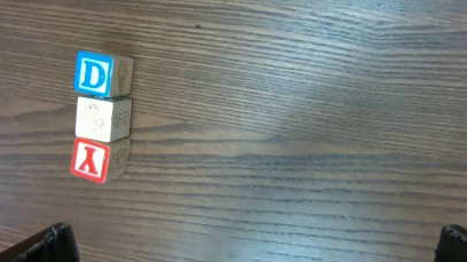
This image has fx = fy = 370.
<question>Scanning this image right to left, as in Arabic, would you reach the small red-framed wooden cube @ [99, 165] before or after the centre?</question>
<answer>after</answer>
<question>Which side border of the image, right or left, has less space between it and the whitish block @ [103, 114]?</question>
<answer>left</answer>
